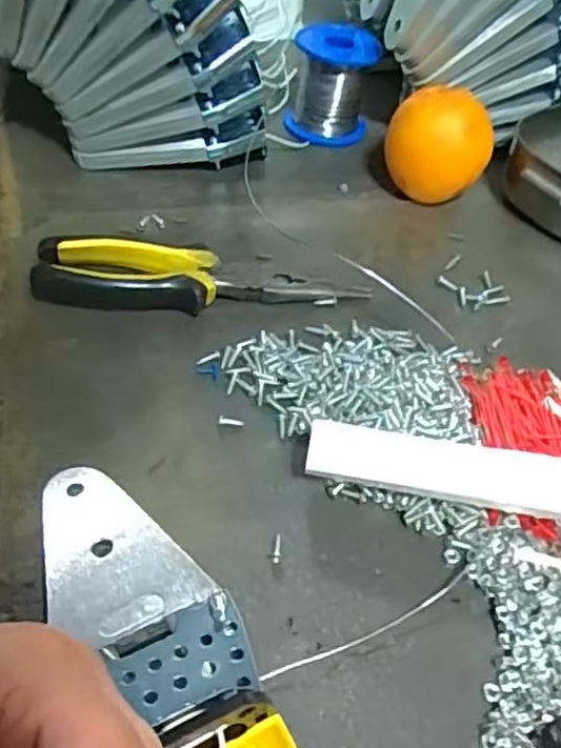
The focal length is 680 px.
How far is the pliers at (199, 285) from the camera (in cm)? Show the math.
Edges: (31, 270), (370, 291)
Physical span across the line of sight ~ 19.7 cm
Apparent span = sqrt((370 - 31)**2 + (291 - 270)**2) = 340 px
Distance from the camera = focal length * physical span / apparent span = 680 * 19.7 / 340 = 39.4 cm
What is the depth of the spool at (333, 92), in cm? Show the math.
Edges: (333, 22), (333, 148)
Physical span across the line of sight ~ 9.5 cm
Apparent span = 148 - 22 = 126 px
Distance from the camera = focal length * physical span / apparent span = 680 * 9.5 / 126 = 51.3 cm
